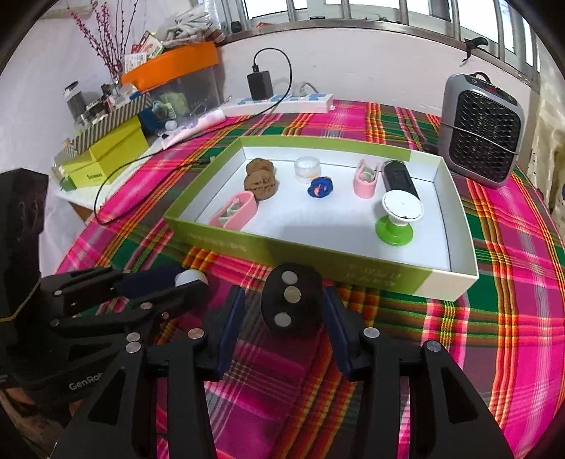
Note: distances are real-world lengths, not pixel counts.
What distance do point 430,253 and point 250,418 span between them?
0.17 meters

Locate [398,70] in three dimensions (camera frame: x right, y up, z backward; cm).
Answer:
(27.9, 39.6, -34.3)

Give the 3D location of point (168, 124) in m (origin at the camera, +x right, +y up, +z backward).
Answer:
(-0.298, 0.299, -0.466)

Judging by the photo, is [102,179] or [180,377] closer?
[180,377]

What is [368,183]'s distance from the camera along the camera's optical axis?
18.2cm

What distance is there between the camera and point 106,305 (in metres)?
0.16

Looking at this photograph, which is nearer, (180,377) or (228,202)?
(180,377)

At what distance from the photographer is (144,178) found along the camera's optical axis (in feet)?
1.01

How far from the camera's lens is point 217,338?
0.07 metres

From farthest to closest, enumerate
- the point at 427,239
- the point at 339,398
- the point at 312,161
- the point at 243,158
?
the point at 243,158 > the point at 312,161 > the point at 427,239 > the point at 339,398

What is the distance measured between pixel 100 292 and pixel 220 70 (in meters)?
0.67

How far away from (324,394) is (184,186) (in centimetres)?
27.2

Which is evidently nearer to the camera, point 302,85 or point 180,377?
point 180,377

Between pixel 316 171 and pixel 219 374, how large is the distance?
0.642 feet

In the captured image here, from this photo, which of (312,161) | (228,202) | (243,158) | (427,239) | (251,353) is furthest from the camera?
(243,158)

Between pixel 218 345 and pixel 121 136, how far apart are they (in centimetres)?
49.0

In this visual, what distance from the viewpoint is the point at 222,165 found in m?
0.23

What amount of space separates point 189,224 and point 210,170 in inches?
3.29

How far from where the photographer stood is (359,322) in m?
0.09

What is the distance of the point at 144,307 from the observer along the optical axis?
99 mm

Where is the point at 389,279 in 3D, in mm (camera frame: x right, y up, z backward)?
(67, -26, -121)

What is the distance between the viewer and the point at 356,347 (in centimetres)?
7.2

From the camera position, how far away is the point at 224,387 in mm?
109
